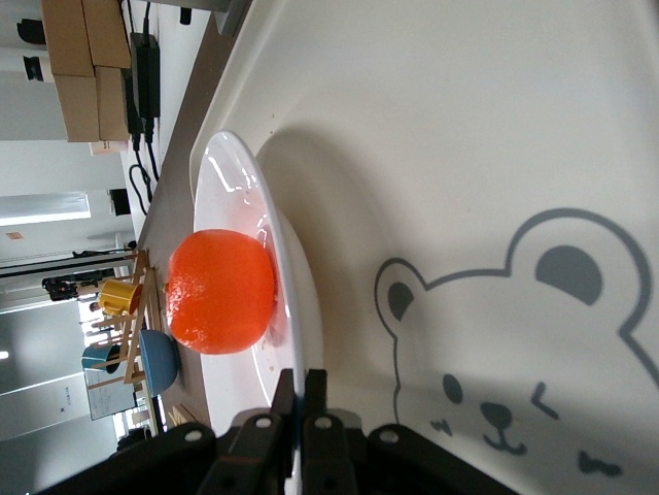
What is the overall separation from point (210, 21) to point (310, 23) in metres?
0.173

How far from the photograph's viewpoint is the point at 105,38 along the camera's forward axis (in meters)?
0.713

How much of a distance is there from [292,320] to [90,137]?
1.002 m

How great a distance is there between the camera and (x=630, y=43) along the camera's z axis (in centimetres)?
8.4

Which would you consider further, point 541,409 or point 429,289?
point 429,289

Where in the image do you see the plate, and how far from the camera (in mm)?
[232, 197], 239 mm

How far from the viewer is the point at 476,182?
12.4 centimetres

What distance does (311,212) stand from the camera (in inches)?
8.62

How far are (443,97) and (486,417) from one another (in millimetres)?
107

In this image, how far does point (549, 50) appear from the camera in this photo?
0.325ft

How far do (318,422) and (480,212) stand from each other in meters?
0.081

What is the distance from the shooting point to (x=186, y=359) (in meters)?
0.689

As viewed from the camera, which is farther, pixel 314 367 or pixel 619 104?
pixel 314 367

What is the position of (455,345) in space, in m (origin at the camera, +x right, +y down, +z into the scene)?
(0.044, 0.034, 0.141)

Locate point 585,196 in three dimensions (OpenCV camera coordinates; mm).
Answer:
(62, -13, 97)

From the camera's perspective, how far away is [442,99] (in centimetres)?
13.1

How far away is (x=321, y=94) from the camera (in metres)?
0.193
